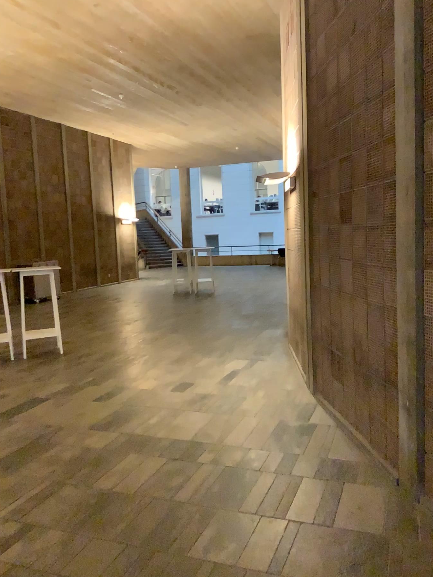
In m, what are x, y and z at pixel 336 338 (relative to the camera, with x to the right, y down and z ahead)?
(0.95, 0.40, 4.05)

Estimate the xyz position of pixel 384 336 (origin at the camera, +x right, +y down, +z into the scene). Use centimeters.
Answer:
(104, 30, 317)

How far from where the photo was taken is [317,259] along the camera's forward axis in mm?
4483

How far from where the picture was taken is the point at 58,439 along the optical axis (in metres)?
3.95

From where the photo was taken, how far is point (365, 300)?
343cm

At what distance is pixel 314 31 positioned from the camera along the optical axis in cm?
417

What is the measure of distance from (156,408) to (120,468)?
1116mm

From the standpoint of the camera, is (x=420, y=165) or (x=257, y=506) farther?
(x=257, y=506)

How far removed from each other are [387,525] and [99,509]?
1.58 m

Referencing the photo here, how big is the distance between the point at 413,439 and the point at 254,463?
108 centimetres

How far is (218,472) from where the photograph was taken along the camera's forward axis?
333 cm

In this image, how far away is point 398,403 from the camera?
2.93 meters

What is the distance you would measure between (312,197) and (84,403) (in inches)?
110

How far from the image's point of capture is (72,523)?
111 inches

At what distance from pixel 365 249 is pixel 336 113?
1.13m

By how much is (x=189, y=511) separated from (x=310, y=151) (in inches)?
120

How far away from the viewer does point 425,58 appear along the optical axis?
253 cm

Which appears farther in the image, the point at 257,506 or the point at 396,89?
the point at 257,506

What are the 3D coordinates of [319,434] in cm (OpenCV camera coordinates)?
(78, 110, 387)

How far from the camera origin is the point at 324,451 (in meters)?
3.58
